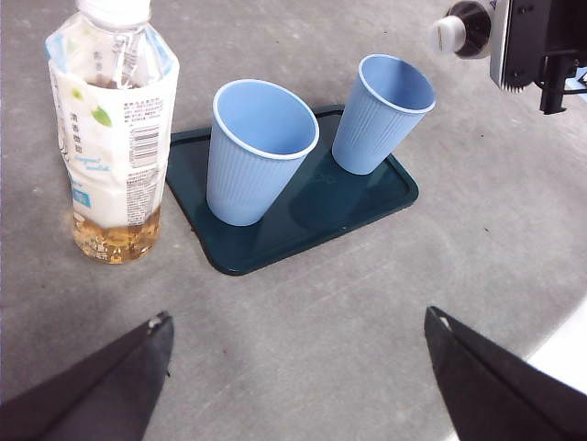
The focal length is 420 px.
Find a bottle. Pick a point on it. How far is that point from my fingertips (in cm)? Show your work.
Where the fingertips would meet: pixel (303, 321), depth ~ 12.3 cm
Bottle: pixel (113, 68), depth ~ 20.1 cm
Forward = object depth - fingertip depth = 20.1 - 12.3 = 7.8 cm
Right of the fingertips ~ -9.1 cm
Down from the fingertips ~ -10.3 cm
Distance = sqrt(forward**2 + right**2 + down**2) = sqrt(7.8**2 + (-9.1)**2 + (-10.3)**2) = 15.8 cm
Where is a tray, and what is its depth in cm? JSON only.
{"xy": [325, 202], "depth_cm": 43.6}
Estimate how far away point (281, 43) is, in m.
0.582
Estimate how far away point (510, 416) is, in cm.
8.0
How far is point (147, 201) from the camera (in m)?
0.279
